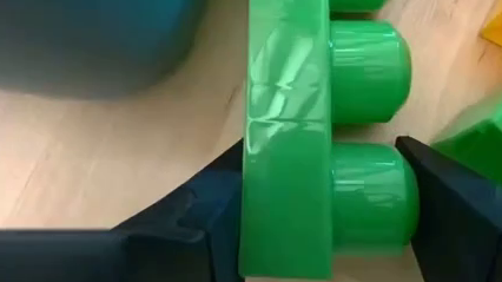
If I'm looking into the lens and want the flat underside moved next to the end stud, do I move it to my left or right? left
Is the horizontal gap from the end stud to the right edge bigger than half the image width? no
